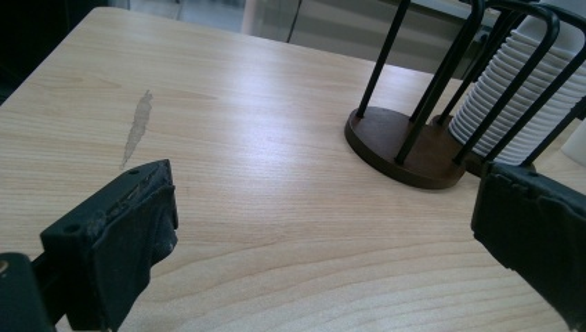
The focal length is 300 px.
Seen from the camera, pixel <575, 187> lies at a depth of 31 centimetres.
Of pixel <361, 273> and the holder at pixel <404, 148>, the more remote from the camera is the holder at pixel <404, 148>.
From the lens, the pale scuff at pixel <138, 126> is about 20 centimetres away.
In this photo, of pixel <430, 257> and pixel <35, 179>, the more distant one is pixel <430, 257>.
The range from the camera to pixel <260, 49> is 38 centimetres.
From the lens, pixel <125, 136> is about 19 centimetres away.
